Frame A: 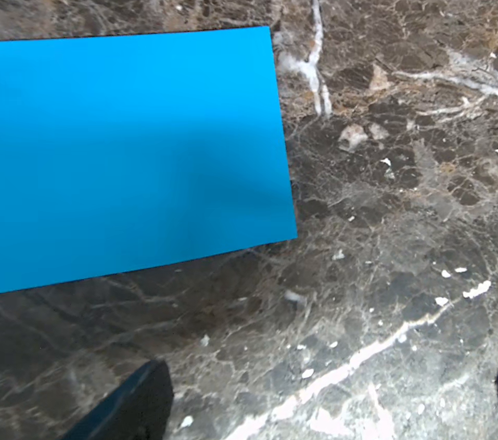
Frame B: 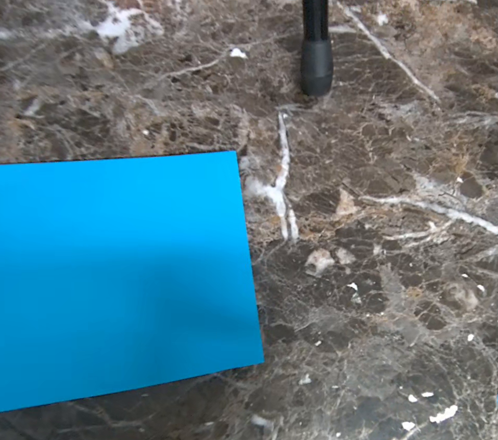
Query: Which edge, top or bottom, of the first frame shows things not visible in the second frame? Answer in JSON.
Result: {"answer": "bottom"}
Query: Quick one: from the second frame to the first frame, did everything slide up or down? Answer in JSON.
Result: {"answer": "up"}
